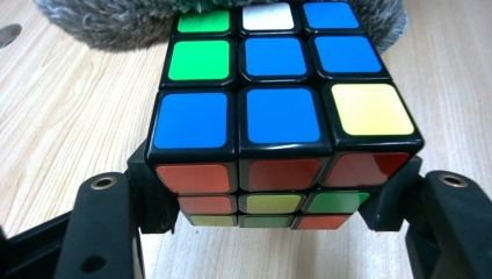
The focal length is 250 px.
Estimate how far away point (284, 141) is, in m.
0.061
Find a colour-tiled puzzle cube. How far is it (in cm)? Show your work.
Location: (284, 134)
Endpoints: (152, 116), (410, 116)
Apparent size = 410 - 152 = 258 px
True size: about 6.5 cm
Depth = focal length * true size / apparent size = 250 * 6.5 / 258 = 6.3 cm
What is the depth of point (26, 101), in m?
0.244
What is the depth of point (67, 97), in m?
0.235
